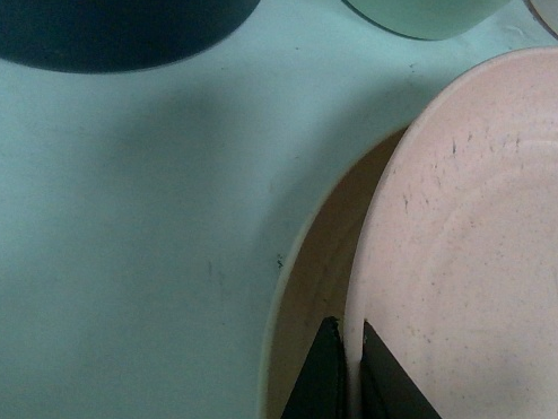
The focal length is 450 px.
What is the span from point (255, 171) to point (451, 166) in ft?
0.232

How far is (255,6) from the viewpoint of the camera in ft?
0.659

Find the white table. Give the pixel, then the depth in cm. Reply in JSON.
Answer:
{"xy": [104, 233], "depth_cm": 14.9}

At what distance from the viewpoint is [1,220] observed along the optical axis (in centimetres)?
14.2

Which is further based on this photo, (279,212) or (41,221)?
(279,212)

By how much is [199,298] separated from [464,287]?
8.4 cm

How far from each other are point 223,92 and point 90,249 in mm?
81

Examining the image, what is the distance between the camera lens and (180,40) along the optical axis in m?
0.173

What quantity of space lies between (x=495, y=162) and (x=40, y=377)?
0.158 metres

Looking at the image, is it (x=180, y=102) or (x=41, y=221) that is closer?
(x=41, y=221)

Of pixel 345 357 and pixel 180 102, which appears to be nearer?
pixel 345 357

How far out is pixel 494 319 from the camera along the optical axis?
0.439ft

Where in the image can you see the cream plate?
(313,278)

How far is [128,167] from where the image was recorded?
161 millimetres

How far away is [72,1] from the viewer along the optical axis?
0.454 feet

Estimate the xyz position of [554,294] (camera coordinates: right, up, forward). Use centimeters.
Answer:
(9.1, -2.8, 14.5)

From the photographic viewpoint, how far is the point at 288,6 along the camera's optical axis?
0.703 ft

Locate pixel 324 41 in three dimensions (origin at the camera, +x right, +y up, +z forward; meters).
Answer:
(0.021, 0.078, 0.211)

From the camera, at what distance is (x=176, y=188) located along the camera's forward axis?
0.163 meters
